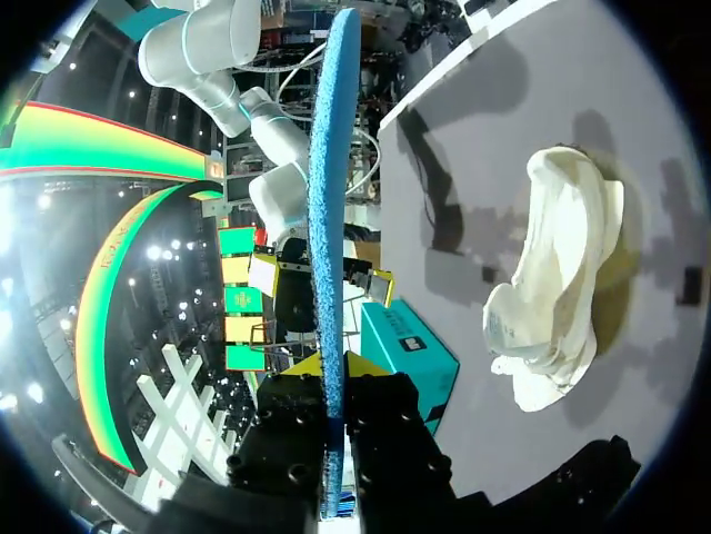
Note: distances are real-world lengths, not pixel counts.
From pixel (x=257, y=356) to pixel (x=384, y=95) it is 719 cm.
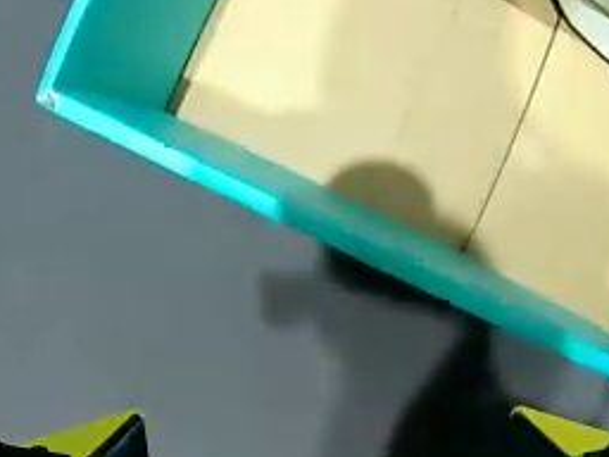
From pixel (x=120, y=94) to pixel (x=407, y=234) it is 17 cm.
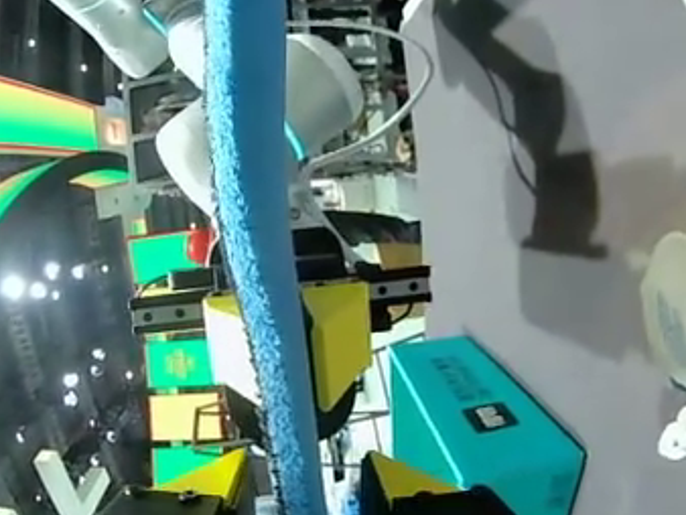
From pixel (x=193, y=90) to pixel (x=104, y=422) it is 588 cm.
